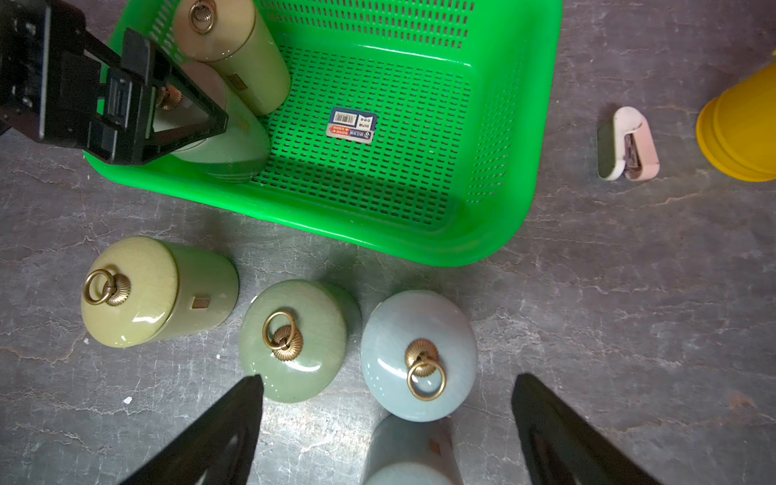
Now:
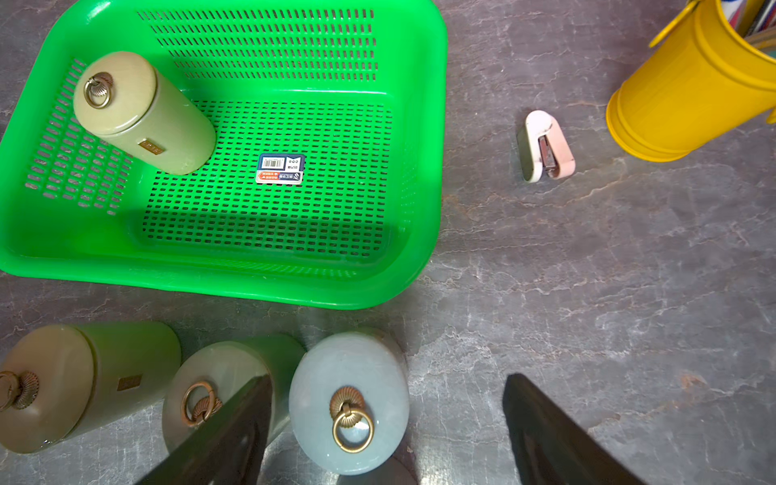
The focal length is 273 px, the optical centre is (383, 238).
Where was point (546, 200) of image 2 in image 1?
[618, 200]
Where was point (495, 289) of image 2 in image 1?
[553, 279]
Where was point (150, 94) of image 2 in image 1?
[248, 28]
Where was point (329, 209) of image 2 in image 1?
[396, 173]
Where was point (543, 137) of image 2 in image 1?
[630, 135]
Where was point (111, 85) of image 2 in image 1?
[214, 11]
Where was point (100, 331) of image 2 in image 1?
[179, 250]
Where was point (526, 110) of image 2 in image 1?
[611, 106]
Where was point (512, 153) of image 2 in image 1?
[589, 148]
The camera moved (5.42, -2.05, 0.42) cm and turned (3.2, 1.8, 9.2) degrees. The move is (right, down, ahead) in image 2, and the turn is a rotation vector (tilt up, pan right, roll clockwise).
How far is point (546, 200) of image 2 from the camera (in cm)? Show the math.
In image 1: (618, 200)
Lens distortion: small
Without the rotation = (618, 200) rotated by (-3.2, -1.8, -9.2) degrees = (594, 181)
Shift in x = 594 - 546 = 48 px
Pixels from centre = 594 - 383 = 211 px
Depth = (focal length · move right - pixels from centre · move ahead) / shift = (273 · 5.42 - 211 · 0.42) / 48 = (1479.66 - 88.62) / 48 = 1391.04 / 48 = 29.0 cm
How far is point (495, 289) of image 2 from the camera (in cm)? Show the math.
In image 1: (553, 279)
Lens distortion: small
Without the rotation = (553, 279) rotated by (-3.2, -1.8, -9.2) degrees = (548, 267)
Shift in x = 548 - 495 = 53 px
Pixels from centre = 548 - 383 = 165 px
Depth = (focal length · move right - pixels from centre · move ahead) / shift = (273 · 5.42 - 165 · 0.42) / 53 = (1479.66 - 69.3) / 53 = 1410.36 / 53 = 26.6 cm
